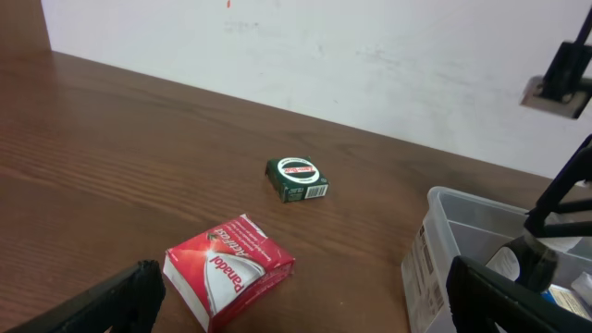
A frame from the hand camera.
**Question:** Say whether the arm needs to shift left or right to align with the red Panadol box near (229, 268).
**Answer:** left

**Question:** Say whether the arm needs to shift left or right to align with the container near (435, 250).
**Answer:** right

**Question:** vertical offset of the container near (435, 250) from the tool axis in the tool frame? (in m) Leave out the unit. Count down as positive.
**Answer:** 0.09

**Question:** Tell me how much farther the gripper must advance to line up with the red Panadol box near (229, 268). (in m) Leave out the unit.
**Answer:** 0.11

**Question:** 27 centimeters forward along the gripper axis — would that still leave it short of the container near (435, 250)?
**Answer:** No

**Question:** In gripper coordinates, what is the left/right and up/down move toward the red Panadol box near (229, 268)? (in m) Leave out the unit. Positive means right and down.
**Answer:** [-0.05, 0.10]

